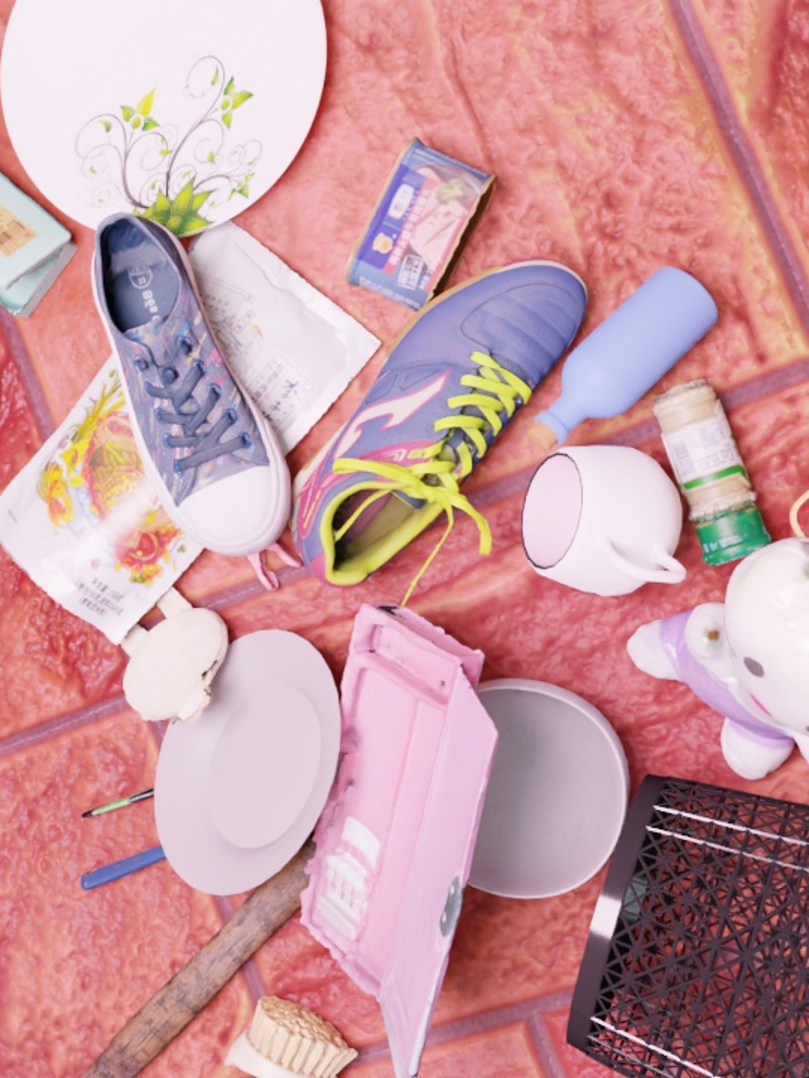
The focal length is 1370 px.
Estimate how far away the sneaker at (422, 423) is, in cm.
84.0
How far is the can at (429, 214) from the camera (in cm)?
86.5
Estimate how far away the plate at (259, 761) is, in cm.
88.7
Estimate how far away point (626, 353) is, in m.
0.794
